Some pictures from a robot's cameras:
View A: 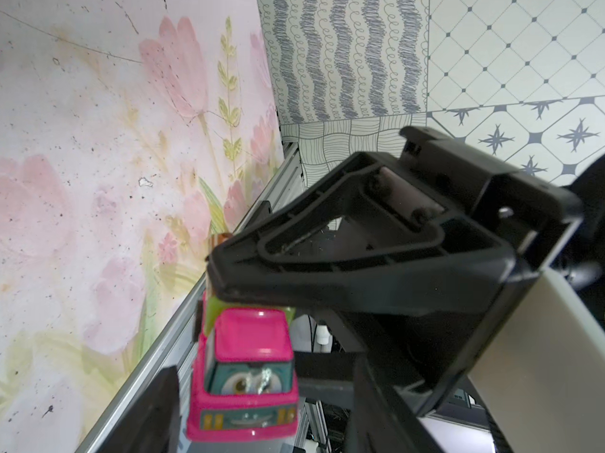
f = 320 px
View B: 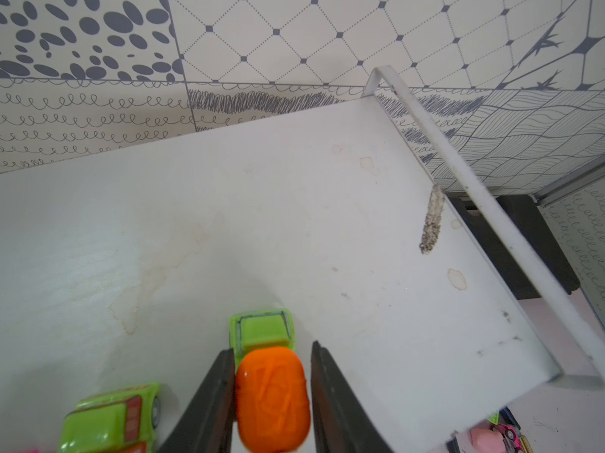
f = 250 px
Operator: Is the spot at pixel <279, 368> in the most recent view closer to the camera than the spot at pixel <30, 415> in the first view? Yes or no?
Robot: Yes.
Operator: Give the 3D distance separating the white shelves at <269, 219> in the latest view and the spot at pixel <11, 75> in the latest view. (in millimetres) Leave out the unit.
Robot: 344
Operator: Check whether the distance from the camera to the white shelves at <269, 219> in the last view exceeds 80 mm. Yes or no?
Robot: Yes.
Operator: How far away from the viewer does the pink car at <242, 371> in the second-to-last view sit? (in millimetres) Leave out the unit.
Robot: 82
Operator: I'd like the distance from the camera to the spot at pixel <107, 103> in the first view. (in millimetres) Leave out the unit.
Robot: 245
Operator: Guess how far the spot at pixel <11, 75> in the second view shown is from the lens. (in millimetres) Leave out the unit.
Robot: 238
